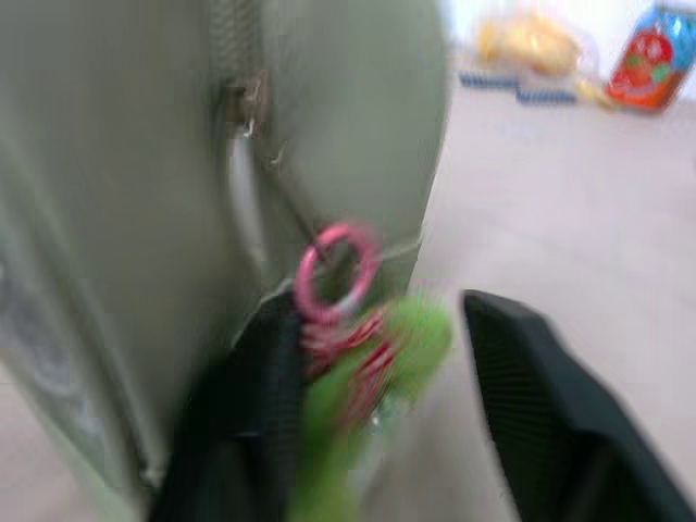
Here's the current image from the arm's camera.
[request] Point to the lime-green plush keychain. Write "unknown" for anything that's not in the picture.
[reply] 365,375
